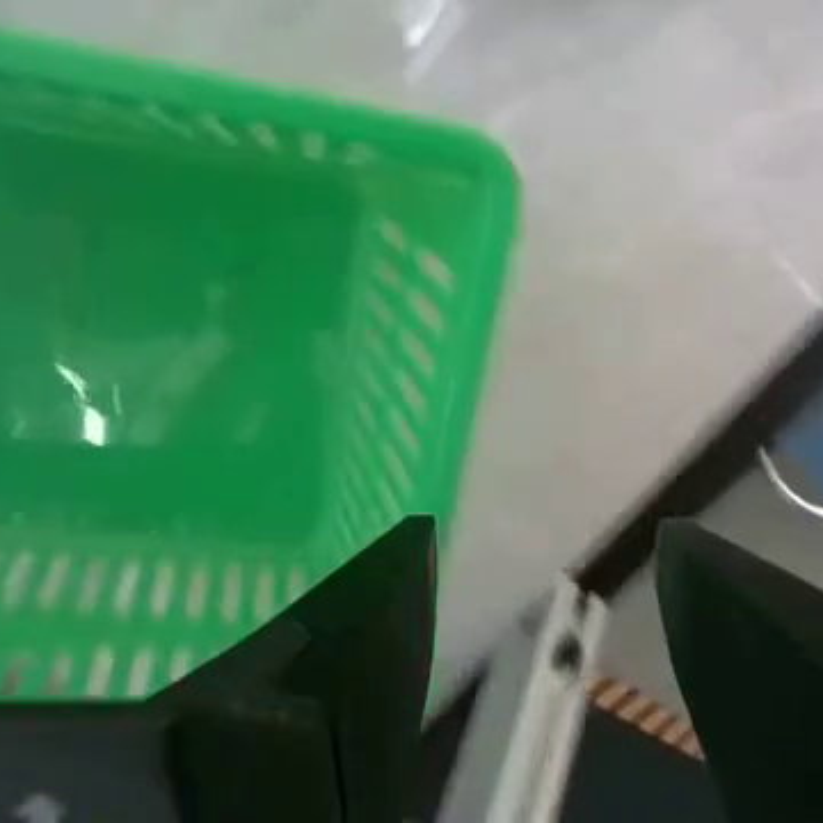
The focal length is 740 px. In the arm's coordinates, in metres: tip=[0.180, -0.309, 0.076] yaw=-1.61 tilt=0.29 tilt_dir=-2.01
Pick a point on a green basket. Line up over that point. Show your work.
Green basket: pixel (88, 392)
Spot straight below the gripper: (455, 387)
Offset right in the picture ≈ -0.075 m
Offset up in the picture ≈ 0.005 m
Picture right, in the arm's axes = (cos(yaw), sin(yaw)) = (cos(-1.61), sin(-1.61)) = (-0.039, -0.999)
Picture up, in the arm's axes = (-sin(yaw), cos(yaw)) = (0.999, -0.039)
Move = offset right × picture right + offset up × picture up = -0.075 × (-0.039, -0.999) + 0.005 × (0.999, -0.039) = (0.008, 0.075) m
Goal = tip + move = (0.180, -0.309) + (0.008, 0.075) = (0.188, -0.234) m
Length of the move = √(0.008² + 0.075²) = 0.075 m
Lined up to begin with (within 0.02 m)? 0.075 ≥ 0.02, so no
